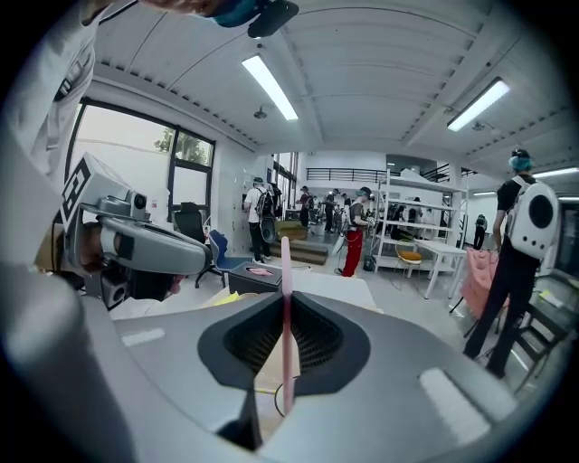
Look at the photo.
- Please report the distance between the lens and the spot at column 216, row 278. Use feet. No need to be exact.
- roughly 7 feet
- Which is more close to camera, the spot at column 186, row 307 or the spot at column 329, row 295?
- the spot at column 329, row 295
- From where this photo was taken, how far away is the spot at column 238, row 223? Use feet. No need to be exact.
- roughly 9 feet
- How far is the spot at column 186, row 307 located from the spot at column 231, row 237? Use feet. No need to be exact.
- roughly 6 feet
- What's the depth of the spot at column 231, row 237 in this frame? Use feet. No need to be exact.
- roughly 9 feet
- If I'm looking through this camera, how far away is the spot at column 365, row 224? Use feet. No need to be exact.
- roughly 6 feet
